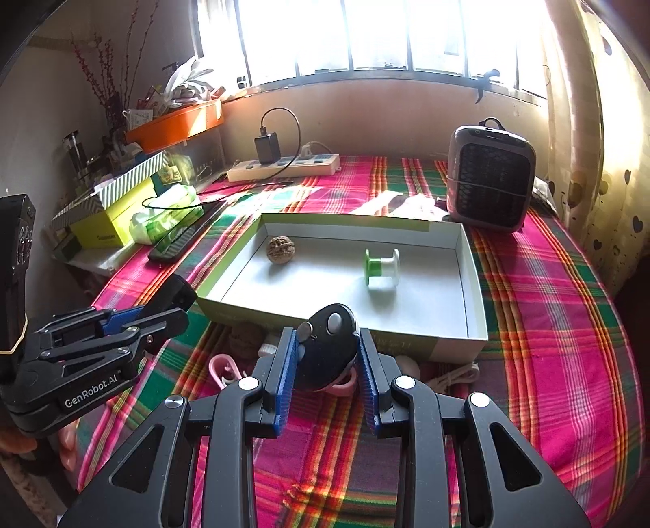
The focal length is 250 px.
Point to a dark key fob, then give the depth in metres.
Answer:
(330, 345), 0.107 metres

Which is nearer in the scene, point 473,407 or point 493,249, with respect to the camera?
point 473,407

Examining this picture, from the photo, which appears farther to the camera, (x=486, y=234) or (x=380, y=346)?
(x=486, y=234)

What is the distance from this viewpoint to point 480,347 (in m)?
0.142

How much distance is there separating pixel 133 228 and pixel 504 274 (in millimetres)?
561

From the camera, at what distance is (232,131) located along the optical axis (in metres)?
0.607

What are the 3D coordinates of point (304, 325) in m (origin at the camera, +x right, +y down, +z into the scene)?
(-0.009, 0.025, 0.118)

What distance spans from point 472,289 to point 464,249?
0.178ft

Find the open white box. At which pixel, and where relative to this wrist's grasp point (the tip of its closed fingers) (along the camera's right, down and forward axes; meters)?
(473, 285), offset (0.126, -0.026, 0.055)

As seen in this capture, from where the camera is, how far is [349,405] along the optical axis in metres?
0.156

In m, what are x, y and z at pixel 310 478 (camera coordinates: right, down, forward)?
(-0.008, 0.131, 0.119)

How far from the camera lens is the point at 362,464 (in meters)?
0.123

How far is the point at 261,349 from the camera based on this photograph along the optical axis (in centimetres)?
17.3

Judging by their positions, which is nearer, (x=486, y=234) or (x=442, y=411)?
(x=442, y=411)

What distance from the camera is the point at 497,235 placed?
272mm

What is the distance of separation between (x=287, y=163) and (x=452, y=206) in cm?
34.7

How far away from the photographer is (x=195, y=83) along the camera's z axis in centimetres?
41.4

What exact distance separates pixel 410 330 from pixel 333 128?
1.780ft

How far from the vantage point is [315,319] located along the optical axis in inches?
4.64
